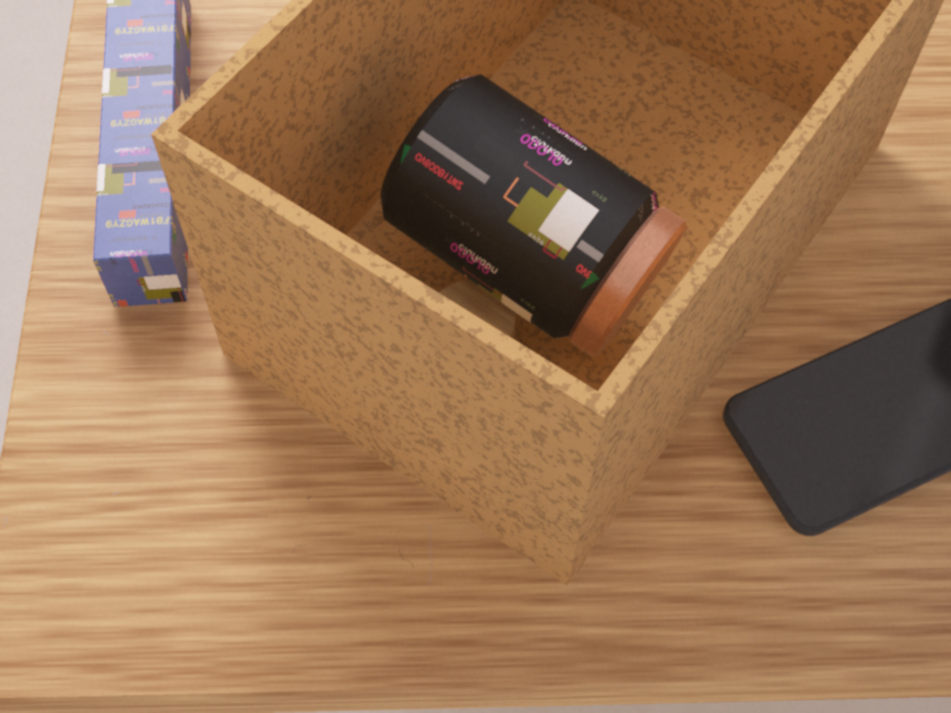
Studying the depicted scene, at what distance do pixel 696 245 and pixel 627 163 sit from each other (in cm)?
6.0

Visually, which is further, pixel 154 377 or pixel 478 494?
pixel 154 377

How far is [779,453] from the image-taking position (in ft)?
1.992

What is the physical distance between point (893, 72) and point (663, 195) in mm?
136

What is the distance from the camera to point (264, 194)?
477 millimetres

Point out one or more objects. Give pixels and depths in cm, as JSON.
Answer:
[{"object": "jar", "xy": [528, 212], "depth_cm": 55.6}]

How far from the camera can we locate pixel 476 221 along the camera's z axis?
56.2cm

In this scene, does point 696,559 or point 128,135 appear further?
point 128,135

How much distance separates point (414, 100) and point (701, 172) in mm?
156

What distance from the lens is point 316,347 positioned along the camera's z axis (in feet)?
1.810

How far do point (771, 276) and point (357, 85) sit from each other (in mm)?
209

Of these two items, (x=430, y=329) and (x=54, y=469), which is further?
(x=54, y=469)

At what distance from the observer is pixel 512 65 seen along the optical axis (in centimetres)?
72.3

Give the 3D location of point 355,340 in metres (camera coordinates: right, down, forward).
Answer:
(-0.047, -0.006, 0.519)

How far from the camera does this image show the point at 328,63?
560 mm

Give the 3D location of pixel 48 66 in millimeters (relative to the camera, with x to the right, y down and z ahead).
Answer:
(-489, -331, 1508)

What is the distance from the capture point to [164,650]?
56.9cm

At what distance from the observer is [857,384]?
2.049 ft
